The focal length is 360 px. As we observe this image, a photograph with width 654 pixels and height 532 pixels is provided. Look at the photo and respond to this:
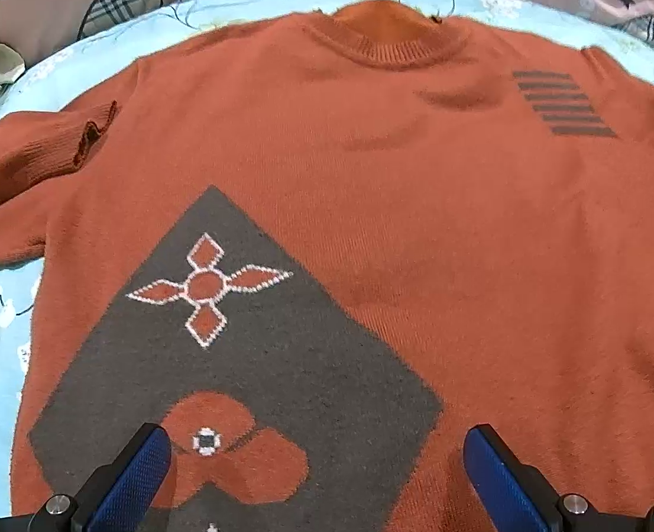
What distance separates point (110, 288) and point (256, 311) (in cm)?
7.6

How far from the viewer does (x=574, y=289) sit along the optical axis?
0.487ft

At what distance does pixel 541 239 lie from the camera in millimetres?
168

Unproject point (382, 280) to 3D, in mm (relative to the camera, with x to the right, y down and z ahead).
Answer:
(24, 6, 158)

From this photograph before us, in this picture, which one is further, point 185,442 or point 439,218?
point 439,218

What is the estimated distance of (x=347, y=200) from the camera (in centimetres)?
18.5

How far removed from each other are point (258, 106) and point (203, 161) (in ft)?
0.199

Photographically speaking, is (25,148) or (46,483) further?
(25,148)

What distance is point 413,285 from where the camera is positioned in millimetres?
156

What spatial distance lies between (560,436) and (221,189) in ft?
0.652

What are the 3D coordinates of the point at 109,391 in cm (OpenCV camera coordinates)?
(-9.0, 4.9, 12.5)

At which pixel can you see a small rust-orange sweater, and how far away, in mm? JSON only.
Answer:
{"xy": [442, 233], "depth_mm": 173}

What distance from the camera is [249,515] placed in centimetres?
10.1

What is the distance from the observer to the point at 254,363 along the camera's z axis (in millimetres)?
135

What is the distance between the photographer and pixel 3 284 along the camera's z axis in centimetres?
16.8

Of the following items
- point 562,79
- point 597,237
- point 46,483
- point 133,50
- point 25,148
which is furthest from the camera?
point 133,50

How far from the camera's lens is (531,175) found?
196 millimetres

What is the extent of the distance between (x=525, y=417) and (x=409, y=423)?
4.7 centimetres
